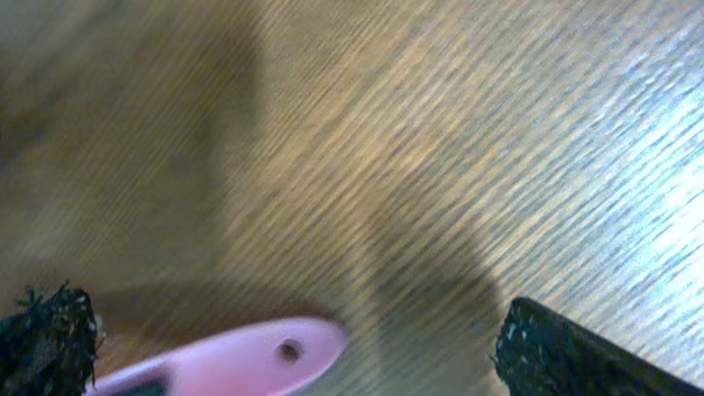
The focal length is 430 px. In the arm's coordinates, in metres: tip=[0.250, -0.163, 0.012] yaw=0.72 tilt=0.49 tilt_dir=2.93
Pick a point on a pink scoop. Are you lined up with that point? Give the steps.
Pink scoop: pixel (264, 358)
Going straight down, the gripper lands at: (328, 285)
Gap right in the picture ≈ -0.019 m
Gap up in the picture ≈ -0.023 m
Picture right, in the arm's axes = (cos(yaw), sin(yaw)) = (cos(0.72), sin(0.72)) = (0.752, 0.659)
Picture up, in the arm's axes = (-sin(yaw), cos(yaw)) = (-0.659, 0.752)
Move = gap right × picture right + gap up × picture up = -0.019 × (0.752, 0.659) + (-0.023) × (-0.659, 0.752) = (0.001, -0.030) m
Goal = tip + move = (0.250, -0.163) + (0.001, -0.030) = (0.251, -0.193) m
Length of the move = √(0.001² + (-0.030)²) = 0.030 m
Lined up (within 0.02 m)? 0.030 ≥ 0.02, so no
